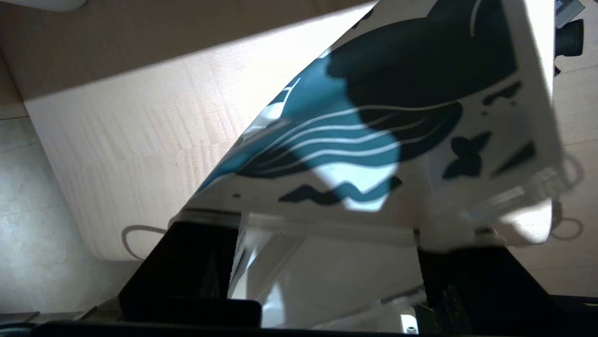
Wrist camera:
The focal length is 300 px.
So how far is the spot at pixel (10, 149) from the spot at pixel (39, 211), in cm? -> ~32.7 cm.
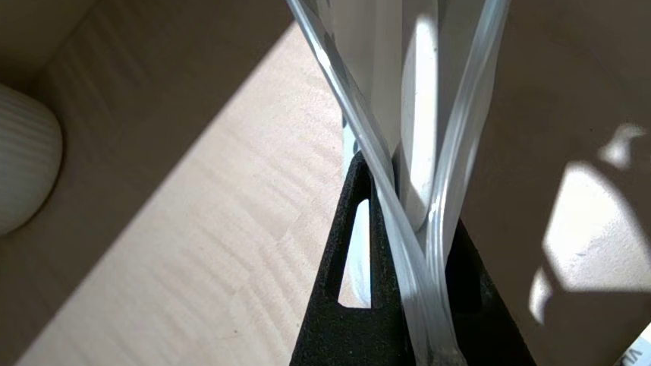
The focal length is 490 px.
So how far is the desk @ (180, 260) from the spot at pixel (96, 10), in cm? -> ~19.5 cm.
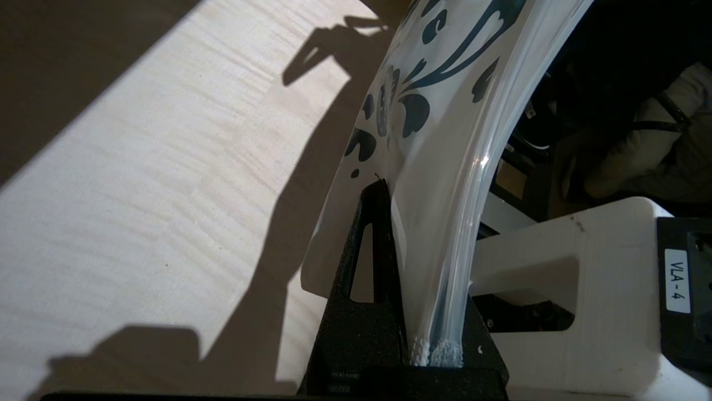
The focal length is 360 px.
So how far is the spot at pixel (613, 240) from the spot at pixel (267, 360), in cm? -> ~24.9 cm.
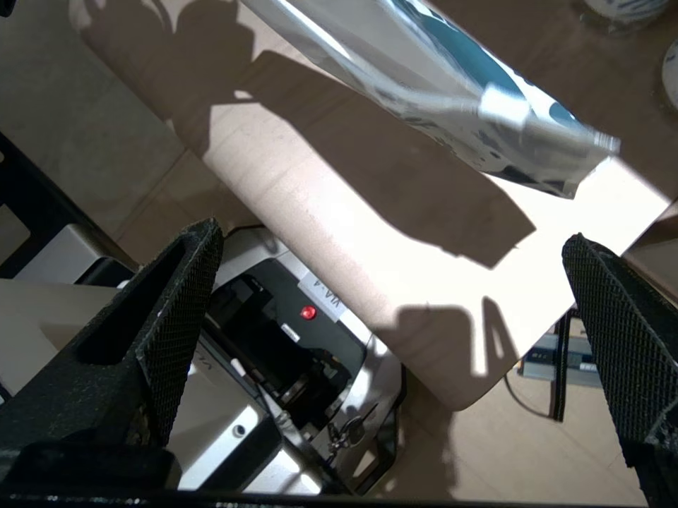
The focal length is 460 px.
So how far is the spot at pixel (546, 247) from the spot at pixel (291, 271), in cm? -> ~64.2 cm.
